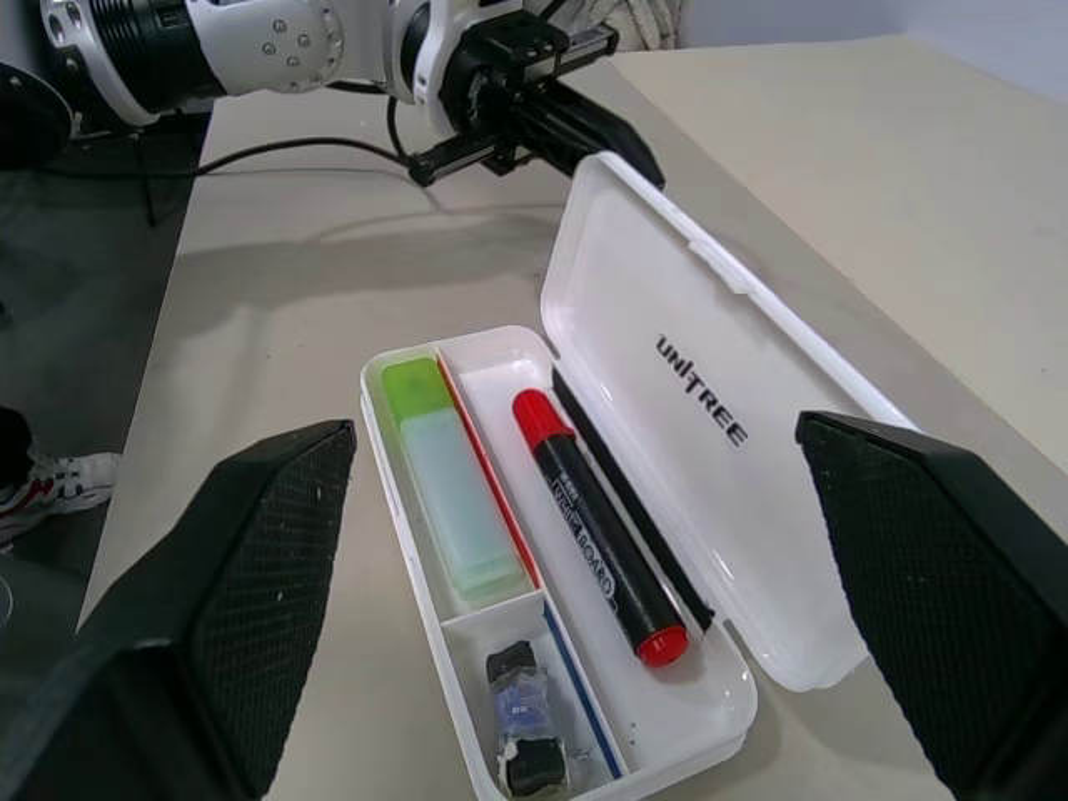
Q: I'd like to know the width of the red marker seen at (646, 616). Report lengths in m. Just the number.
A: 0.018
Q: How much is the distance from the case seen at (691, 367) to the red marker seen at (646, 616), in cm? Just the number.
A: 8.6
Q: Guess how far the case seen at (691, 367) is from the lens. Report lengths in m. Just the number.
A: 0.231
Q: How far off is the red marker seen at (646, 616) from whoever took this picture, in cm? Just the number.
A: 21.2
